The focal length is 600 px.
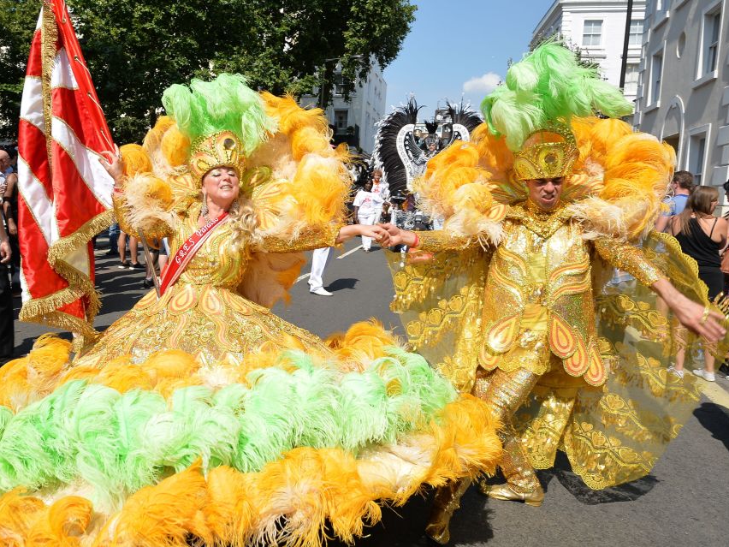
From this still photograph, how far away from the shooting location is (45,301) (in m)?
3.05

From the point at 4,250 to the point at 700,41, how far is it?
17.2m

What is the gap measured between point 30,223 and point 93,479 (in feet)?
5.18

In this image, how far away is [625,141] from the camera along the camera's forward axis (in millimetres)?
3432

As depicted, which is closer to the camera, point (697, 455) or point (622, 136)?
point (622, 136)

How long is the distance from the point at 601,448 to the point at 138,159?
3101mm

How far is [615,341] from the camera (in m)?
3.57

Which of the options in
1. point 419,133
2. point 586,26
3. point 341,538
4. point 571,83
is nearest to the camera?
point 341,538

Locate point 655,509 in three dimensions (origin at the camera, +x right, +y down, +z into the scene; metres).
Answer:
(1.62, 1.32, 3.36)

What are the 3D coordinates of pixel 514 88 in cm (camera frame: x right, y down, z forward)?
(78, -96, 311)

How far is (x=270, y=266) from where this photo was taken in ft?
11.7

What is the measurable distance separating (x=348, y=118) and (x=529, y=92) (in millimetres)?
58621

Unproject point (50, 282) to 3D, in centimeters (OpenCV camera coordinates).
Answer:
(-164, 5, 309)

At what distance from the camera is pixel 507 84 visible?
3.17m

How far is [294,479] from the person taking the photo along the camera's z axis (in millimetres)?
2075

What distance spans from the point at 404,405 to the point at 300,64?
27711 mm

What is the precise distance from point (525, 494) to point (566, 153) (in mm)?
1865

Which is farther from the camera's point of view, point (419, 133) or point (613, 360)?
point (419, 133)

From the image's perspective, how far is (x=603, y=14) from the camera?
4296 centimetres

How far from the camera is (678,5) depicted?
17.6 m

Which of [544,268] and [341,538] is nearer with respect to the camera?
[341,538]

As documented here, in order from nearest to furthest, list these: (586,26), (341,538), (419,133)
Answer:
1. (341,538)
2. (419,133)
3. (586,26)

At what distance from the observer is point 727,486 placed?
3.73m
